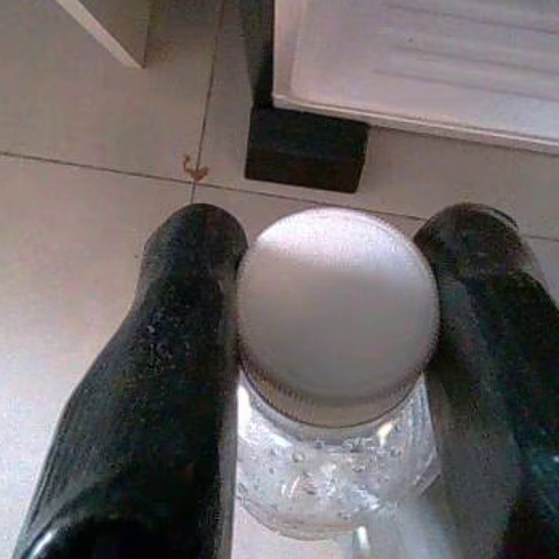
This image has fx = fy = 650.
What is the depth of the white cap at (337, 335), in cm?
8.7
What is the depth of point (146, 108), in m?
0.66
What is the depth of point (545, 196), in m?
0.67
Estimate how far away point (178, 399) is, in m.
0.06
